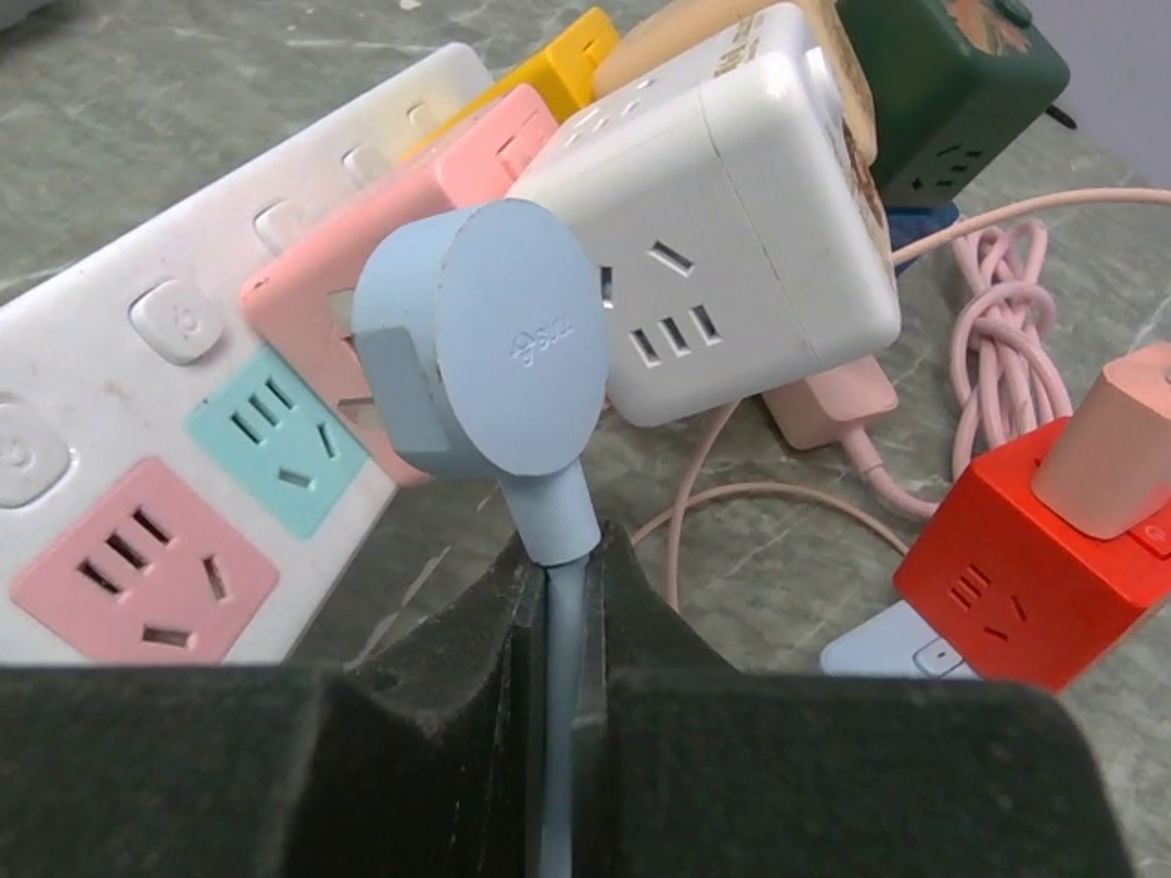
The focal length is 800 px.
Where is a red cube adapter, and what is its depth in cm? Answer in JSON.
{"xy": [1043, 556], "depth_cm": 22.0}
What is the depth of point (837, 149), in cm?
13.3
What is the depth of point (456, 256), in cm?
9.7
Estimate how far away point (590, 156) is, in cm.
14.0
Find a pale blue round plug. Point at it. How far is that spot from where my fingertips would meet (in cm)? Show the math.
Where the fingertips would meet: at (574, 535), depth ≈ 14.9 cm
Pale blue round plug: at (483, 346), depth ≈ 10.0 cm
Ahead = object depth - fingertip depth = 10.0 - 14.9 = -4.9 cm
Right of the fingertips ≈ -1.0 cm
Down from the fingertips ≈ -3.0 cm
Straight-line distance = √(ahead² + right² + down²) = √((-4.9)² + (-1.0)² + (-3.0)²) = 5.8 cm
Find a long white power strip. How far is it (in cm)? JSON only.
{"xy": [88, 388], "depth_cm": 12.8}
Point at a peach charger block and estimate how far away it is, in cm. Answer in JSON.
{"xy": [1142, 430], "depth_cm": 19.7}
